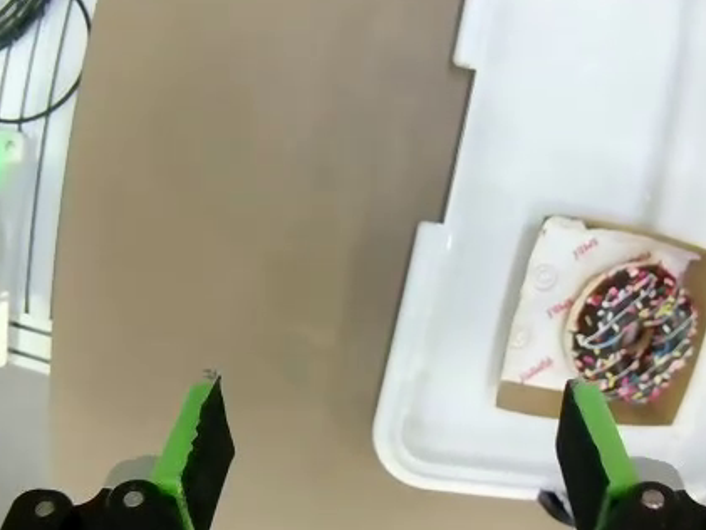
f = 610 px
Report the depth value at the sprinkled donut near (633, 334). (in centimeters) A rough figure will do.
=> 37 cm
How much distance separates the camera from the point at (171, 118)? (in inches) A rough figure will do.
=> 15 in
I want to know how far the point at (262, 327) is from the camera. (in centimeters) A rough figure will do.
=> 41 cm
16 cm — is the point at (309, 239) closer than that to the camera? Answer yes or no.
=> no
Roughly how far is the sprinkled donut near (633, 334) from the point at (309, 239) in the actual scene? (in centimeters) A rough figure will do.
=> 22 cm
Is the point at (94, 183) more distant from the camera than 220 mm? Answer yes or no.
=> yes
